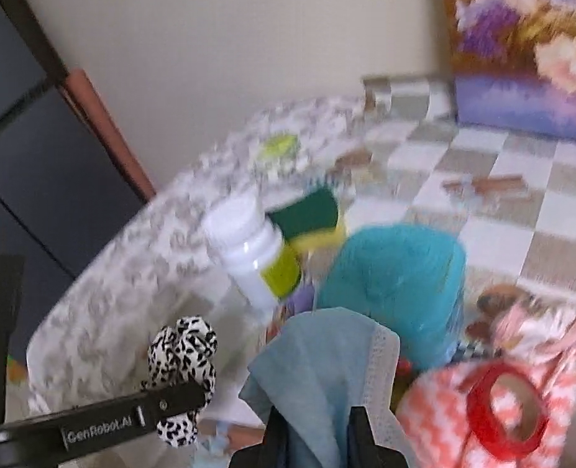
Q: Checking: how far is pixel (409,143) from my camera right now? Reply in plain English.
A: From the look of it, pixel (409,143) is 48.1cm from the camera.
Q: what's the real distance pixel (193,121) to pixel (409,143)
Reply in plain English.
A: The segment joining pixel (193,121) and pixel (409,143) has a length of 80.0cm.
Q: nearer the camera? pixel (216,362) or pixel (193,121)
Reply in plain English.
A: Weighing pixel (216,362) against pixel (193,121) for camera distance, the nearer is pixel (216,362).
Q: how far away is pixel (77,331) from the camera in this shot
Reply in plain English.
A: From the lens, pixel (77,331) is about 48.4cm away.
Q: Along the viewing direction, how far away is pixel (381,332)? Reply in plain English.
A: Along the camera's viewing axis, pixel (381,332) is 12.4cm out.
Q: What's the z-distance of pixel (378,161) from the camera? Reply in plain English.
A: The camera's distance to pixel (378,161) comes out to 47.3cm.
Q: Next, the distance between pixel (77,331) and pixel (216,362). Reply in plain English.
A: Pixel (216,362) lies at a distance from pixel (77,331) of about 29.0cm.
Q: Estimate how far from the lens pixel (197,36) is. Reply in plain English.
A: The range from the camera to pixel (197,36) is 82.9cm.
